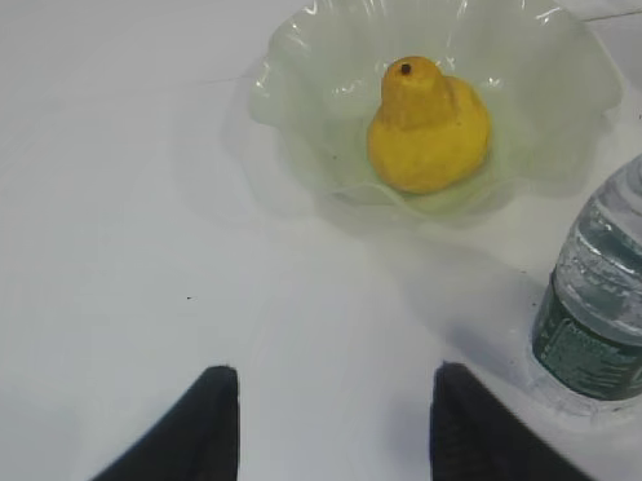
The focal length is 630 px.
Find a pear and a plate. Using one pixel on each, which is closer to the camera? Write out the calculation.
Pear: pixel (428, 128), depth ≈ 36.0 cm
Plate: pixel (297, 70), depth ≈ 43.2 cm
Compare the depths: 36.0 < 43.2
Closer to the camera: pear
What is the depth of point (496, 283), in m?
0.366
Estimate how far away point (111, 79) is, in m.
0.496
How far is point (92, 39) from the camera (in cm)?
52.7
